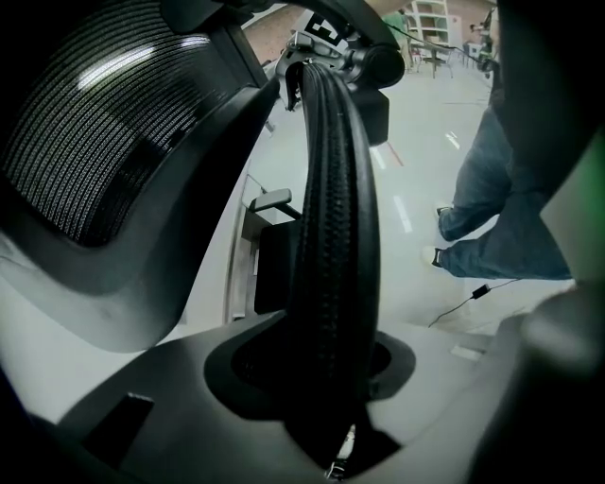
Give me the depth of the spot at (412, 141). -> 1134 millimetres
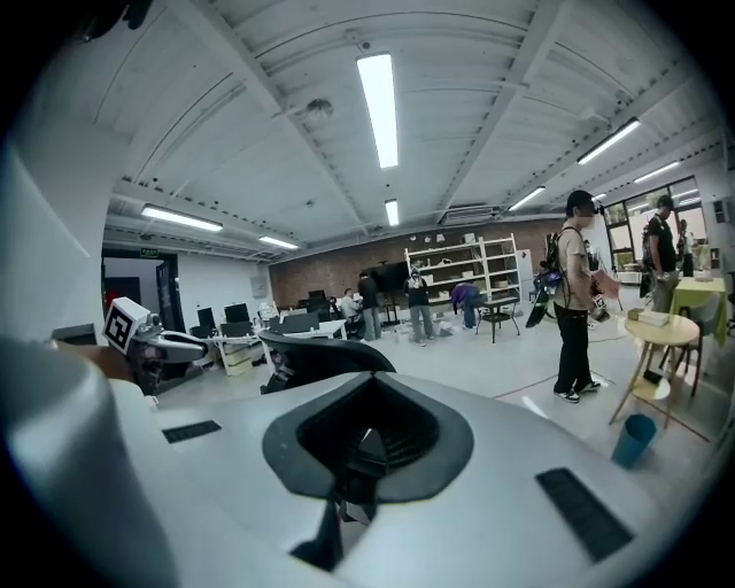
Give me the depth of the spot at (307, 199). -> 2896 millimetres
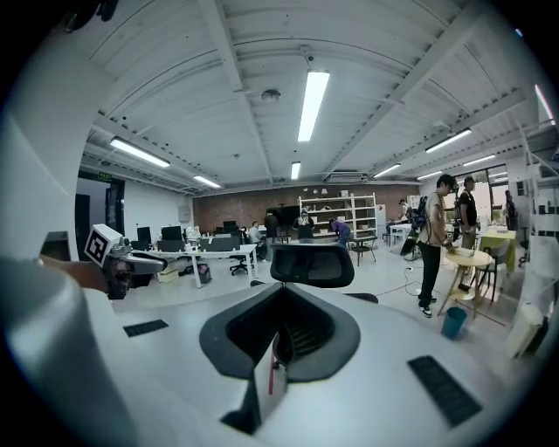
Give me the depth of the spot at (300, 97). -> 1498 millimetres
